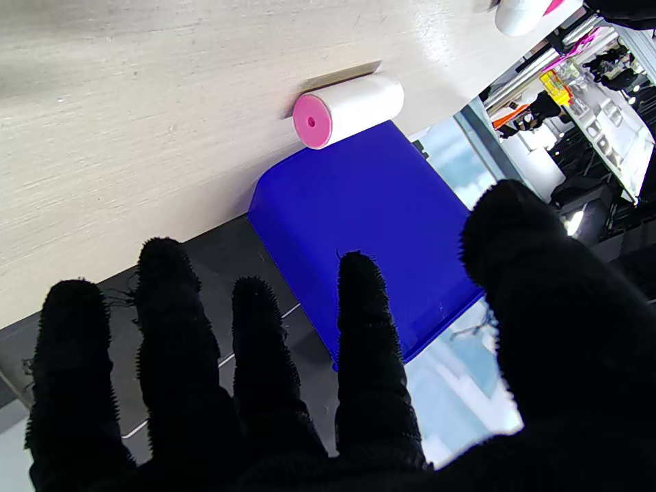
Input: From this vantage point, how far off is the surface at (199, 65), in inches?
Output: 7.5 in
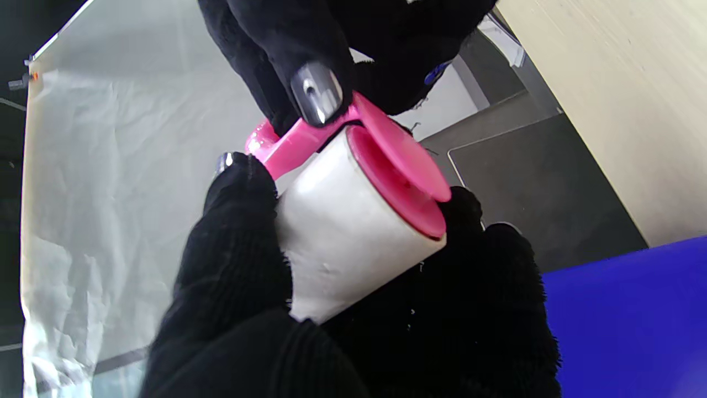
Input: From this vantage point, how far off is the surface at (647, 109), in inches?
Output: 10.3 in
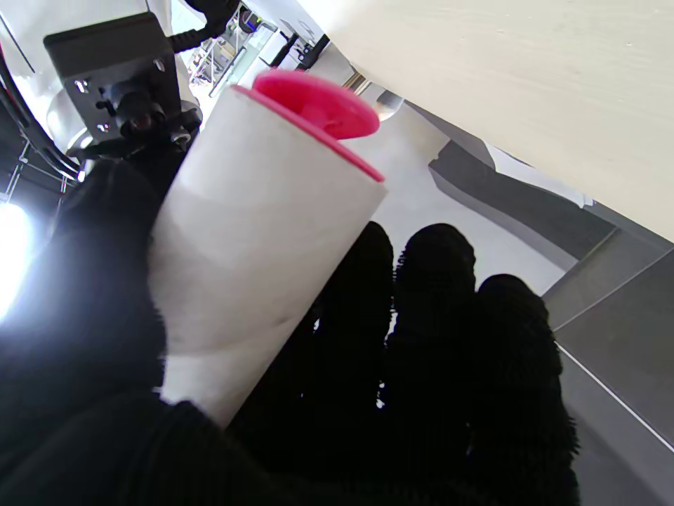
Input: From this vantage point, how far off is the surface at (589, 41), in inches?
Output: 10.2 in
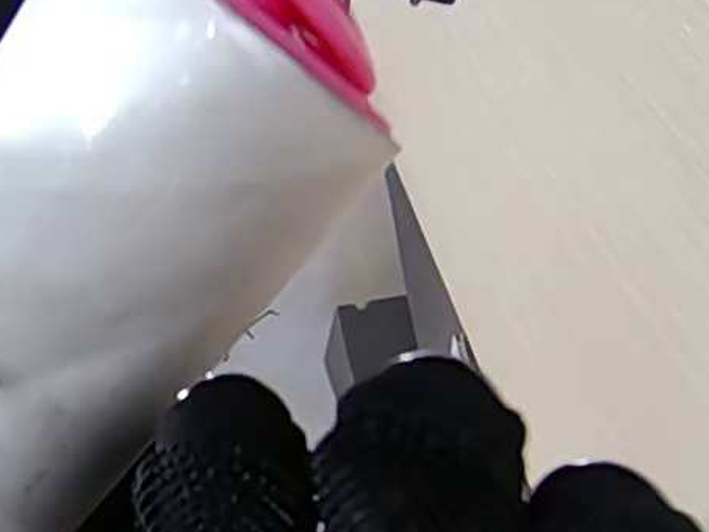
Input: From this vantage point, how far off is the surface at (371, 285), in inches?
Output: 33.3 in
